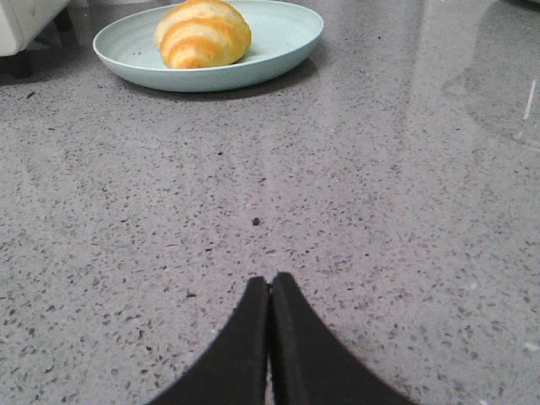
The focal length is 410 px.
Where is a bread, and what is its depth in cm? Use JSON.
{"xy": [203, 33], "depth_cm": 32.8}
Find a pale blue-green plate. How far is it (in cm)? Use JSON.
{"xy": [285, 29], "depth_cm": 41.4}
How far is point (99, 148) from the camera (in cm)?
26.5
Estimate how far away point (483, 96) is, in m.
0.30
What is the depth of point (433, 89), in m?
0.31
